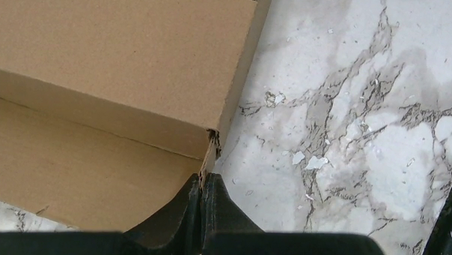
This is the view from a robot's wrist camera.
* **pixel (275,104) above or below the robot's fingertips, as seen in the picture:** Above.
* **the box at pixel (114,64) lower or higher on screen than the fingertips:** Higher.
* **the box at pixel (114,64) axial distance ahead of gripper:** 2.4 cm.
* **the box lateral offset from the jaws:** 3.7 cm to the left.
